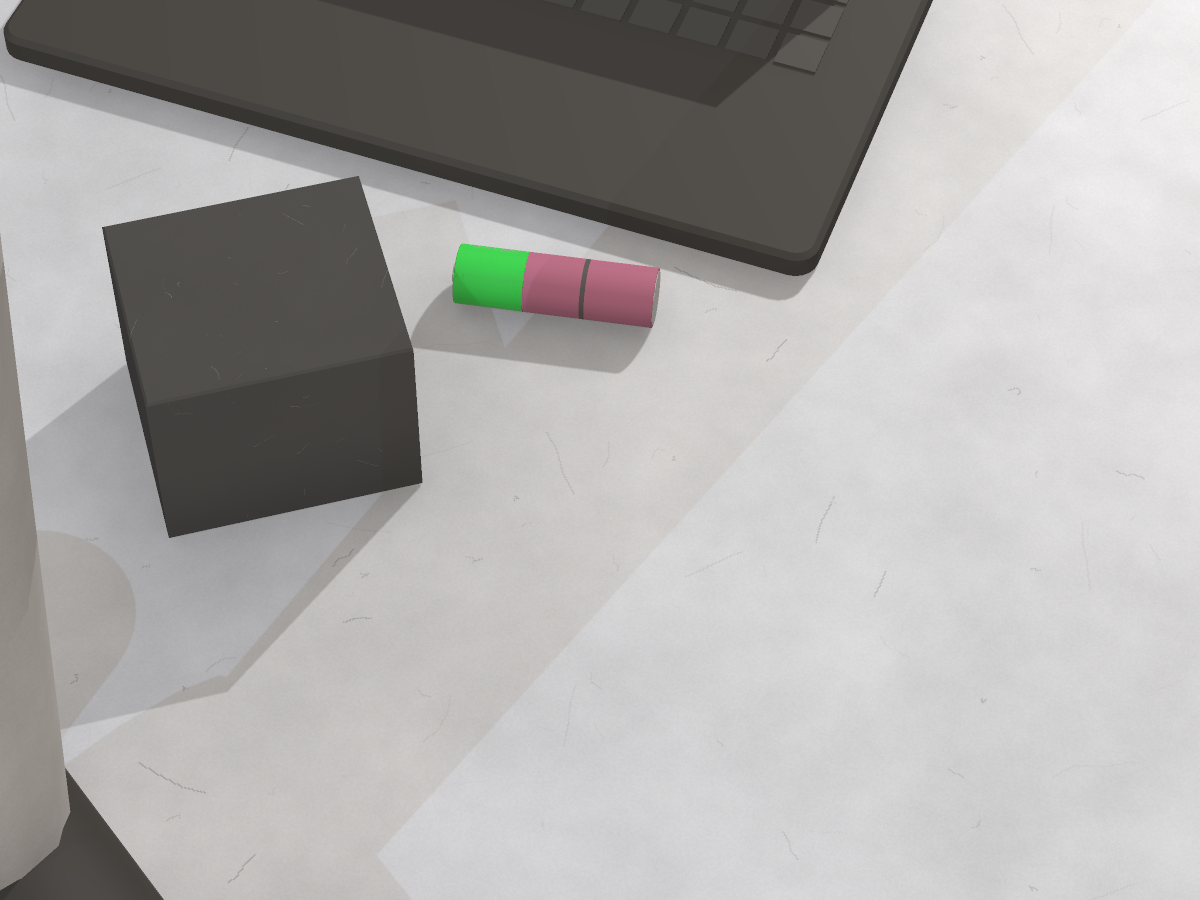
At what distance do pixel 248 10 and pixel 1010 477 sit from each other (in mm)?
340

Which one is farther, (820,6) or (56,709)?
(820,6)

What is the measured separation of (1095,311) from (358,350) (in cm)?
27.1

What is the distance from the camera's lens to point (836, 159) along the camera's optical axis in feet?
3.717

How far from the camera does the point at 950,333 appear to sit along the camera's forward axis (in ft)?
3.606

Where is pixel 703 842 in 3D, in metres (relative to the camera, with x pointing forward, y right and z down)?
(0.974, 0.032, 0.121)

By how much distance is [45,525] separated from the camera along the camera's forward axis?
1047 millimetres

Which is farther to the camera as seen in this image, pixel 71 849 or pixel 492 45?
pixel 492 45

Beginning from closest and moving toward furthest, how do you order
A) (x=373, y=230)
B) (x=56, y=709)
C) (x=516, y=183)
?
(x=56, y=709), (x=373, y=230), (x=516, y=183)

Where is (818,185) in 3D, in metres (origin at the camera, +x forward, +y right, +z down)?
(1.125, 0.078, -0.094)

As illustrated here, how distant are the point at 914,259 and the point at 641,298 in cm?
10.4

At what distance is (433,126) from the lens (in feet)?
3.748

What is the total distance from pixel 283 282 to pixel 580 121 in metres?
0.170

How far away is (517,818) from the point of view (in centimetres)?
97.9

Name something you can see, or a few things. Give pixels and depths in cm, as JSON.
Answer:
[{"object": "battery", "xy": [556, 285], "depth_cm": 108.8}]

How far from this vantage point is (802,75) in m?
1.159

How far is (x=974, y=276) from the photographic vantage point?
43.91 inches

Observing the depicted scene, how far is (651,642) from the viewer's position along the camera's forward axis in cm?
102.0
